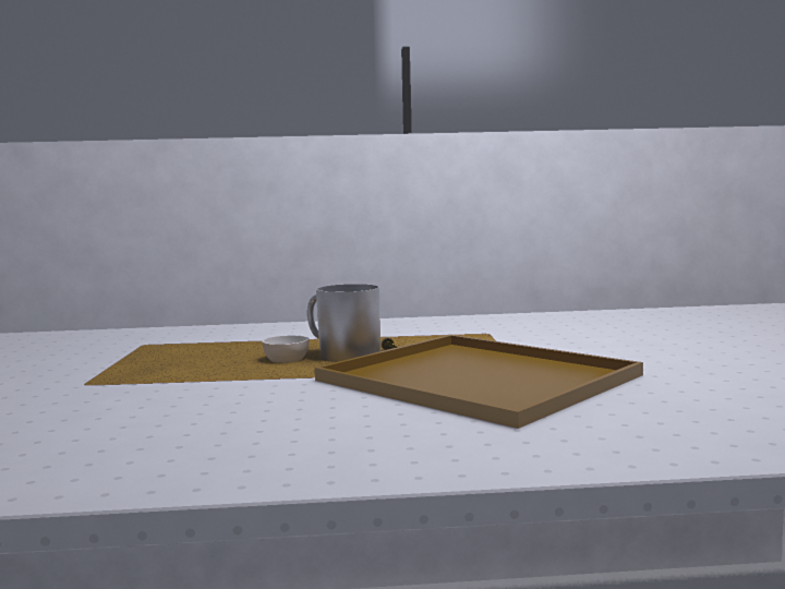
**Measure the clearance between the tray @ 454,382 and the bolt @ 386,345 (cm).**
0.5

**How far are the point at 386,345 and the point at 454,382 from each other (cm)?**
20.9

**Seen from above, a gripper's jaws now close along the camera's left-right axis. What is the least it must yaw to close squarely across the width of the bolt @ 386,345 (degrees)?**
16

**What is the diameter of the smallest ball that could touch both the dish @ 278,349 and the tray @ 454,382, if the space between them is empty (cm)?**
9.5

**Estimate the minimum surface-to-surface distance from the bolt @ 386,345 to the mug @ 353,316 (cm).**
0.6

